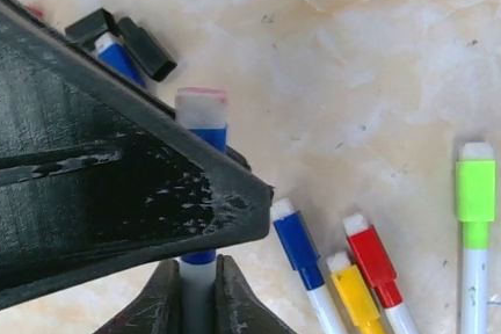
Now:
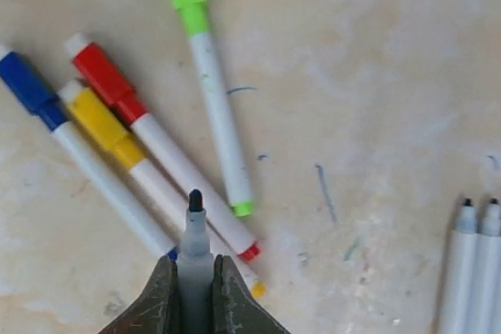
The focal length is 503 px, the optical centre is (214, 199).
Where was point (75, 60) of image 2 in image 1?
[351, 238]
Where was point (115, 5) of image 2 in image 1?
[396, 191]
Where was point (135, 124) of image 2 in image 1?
[388, 310]
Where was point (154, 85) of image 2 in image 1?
[414, 275]
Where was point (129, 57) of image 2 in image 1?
[396, 241]
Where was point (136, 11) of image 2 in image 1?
[415, 202]
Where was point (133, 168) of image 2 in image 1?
out of view
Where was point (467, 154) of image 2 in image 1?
out of view
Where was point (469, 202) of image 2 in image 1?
out of view
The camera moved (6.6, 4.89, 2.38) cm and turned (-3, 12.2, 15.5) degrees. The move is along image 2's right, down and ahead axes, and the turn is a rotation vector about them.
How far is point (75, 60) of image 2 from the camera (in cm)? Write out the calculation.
In image 1: (351, 238)
Lens distortion: small
Without the rotation = (351, 238) rotated by (3, -12.2, -15.5) degrees = (244, 188)
Parallax in x = 244 - 75 = 169 px
Pixels from centre = 244 - 214 = 30 px
Depth = (focal length * move right - pixels from centre * move ahead) / parallax = (503 * 6.6 - 30 * 2.38) / 169 = (3319.8 - 71.4) / 169 = 3248.4 / 169 = 19.2 cm
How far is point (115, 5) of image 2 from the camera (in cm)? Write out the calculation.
In image 1: (396, 191)
Lens distortion: small
Without the rotation = (396, 191) rotated by (3, -12.2, -15.5) degrees = (272, 134)
Parallax in x = 272 - 115 = 157 px
Pixels from centre = 272 - 214 = 58 px
Depth = (focal length * move right - pixels from centre * move ahead) / parallax = (503 * 6.6 - 58 * 2.38) / 157 = (3319.8 - 138.04) / 157 = 3181.76 / 157 = 20.3 cm
